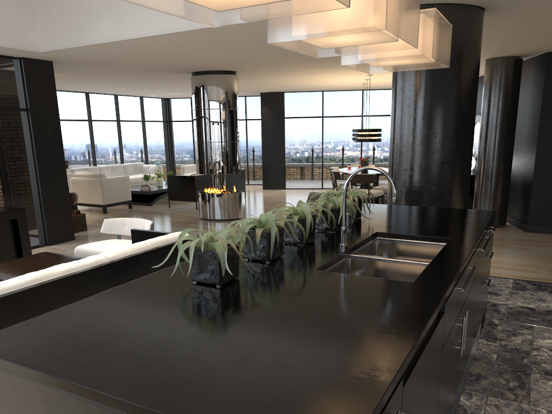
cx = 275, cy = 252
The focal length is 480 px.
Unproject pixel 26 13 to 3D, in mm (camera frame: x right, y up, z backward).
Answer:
(-3211, 3070, -6116)

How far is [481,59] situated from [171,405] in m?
8.35

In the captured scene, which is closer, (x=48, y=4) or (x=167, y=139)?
(x=48, y=4)

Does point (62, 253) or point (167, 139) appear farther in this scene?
point (167, 139)

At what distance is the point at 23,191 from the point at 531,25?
694cm

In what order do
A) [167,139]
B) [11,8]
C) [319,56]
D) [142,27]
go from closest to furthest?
[319,56] → [142,27] → [11,8] → [167,139]

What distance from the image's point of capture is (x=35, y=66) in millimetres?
6881

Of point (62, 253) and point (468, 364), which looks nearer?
point (468, 364)

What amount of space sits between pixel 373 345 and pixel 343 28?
1342 mm

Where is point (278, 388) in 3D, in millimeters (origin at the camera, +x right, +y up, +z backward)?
(6, -322, -1127)

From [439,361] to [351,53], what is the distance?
1642 millimetres

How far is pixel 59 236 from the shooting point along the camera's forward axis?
7510 mm

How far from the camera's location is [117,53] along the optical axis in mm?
6548

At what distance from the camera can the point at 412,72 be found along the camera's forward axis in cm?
442

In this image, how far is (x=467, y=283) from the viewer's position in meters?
2.12

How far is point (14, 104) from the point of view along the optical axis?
22.2 ft

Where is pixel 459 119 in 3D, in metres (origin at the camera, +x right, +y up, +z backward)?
(1.74, 1.26, -4.53)

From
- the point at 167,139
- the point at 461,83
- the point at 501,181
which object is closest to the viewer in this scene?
the point at 461,83

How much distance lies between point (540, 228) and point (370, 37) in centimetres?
665

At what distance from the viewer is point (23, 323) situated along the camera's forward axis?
5.06ft

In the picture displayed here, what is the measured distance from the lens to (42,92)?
7018 millimetres

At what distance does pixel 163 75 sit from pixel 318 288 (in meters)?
8.44

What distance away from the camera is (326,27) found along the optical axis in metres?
2.00
